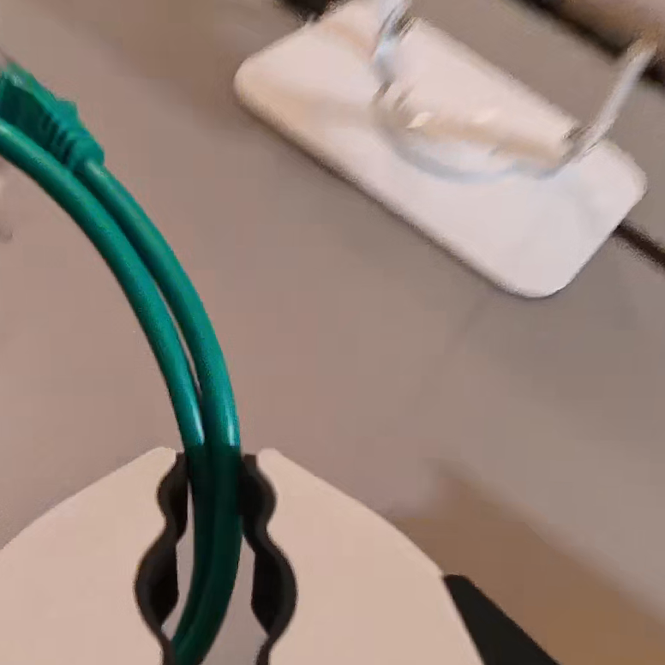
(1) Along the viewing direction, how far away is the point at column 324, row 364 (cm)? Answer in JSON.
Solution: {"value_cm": 32.9}
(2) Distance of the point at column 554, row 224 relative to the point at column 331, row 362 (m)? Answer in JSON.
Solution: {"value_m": 0.184}
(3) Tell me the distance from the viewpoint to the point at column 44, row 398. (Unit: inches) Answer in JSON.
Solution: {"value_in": 10.6}
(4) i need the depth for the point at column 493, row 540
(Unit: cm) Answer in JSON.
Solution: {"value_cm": 29.4}
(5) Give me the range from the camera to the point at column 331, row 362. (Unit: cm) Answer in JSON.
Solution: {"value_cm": 33.0}
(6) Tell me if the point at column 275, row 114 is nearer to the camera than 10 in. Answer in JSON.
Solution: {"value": false}
